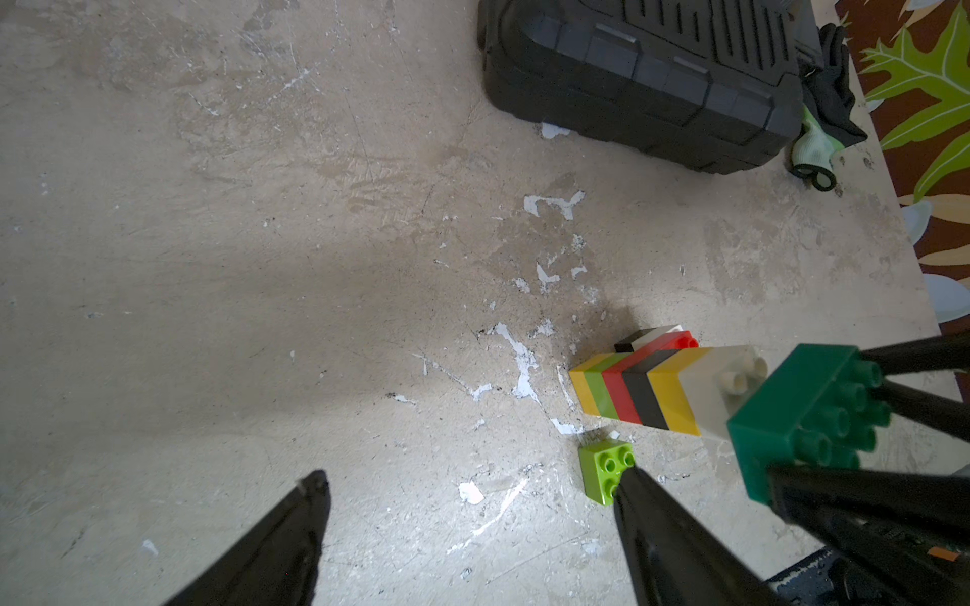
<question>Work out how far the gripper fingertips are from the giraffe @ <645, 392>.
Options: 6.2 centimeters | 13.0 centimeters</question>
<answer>13.0 centimeters</answer>
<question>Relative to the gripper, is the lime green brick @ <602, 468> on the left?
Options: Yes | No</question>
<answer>No</answer>
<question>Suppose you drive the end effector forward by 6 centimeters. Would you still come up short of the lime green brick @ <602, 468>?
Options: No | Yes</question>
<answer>Yes</answer>
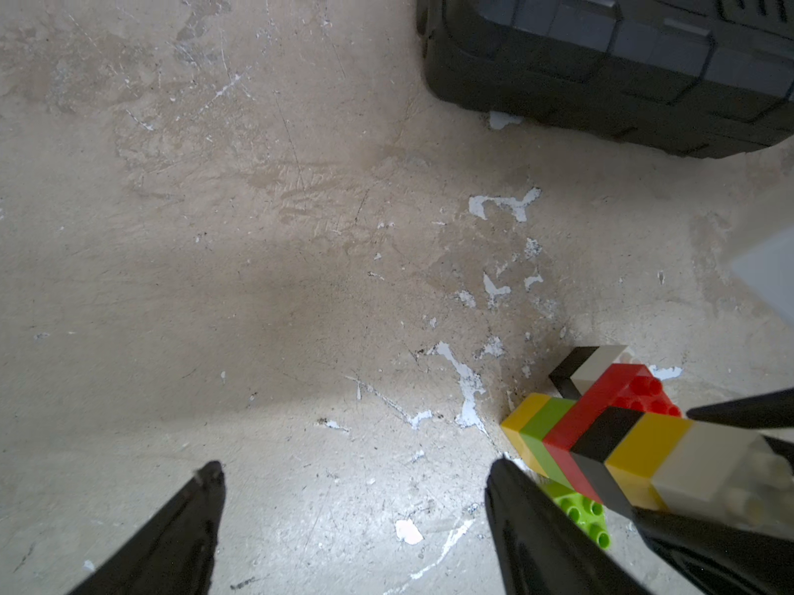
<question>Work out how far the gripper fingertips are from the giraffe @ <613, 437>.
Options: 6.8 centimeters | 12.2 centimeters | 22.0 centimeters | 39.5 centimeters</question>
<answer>12.2 centimeters</answer>
